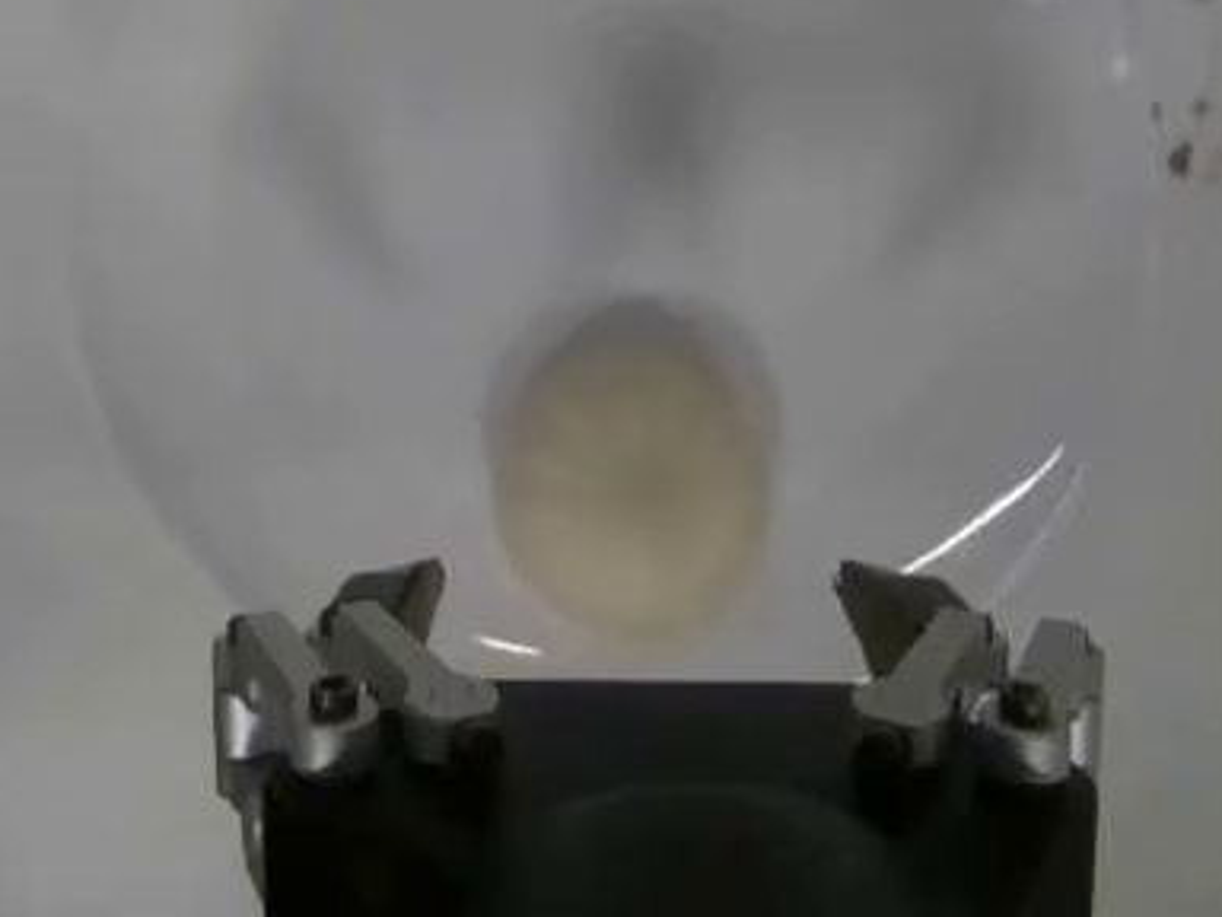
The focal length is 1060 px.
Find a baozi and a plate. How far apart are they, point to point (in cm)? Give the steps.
Baozi: at (631, 463), depth ~ 32.5 cm
Plate: at (297, 160), depth ~ 30.7 cm
Difference in the image plane ~ 13.3 cm
Depth difference = 32.5 - 30.7 = 1.8 cm
Straight-line distance = sqrt(difference in the image plane**2 + depth difference**2) = sqrt(13.3**2 + 1.8**2) = 13.4 cm
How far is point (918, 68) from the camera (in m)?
0.322
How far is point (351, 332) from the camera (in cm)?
31.4
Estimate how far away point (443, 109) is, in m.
0.312
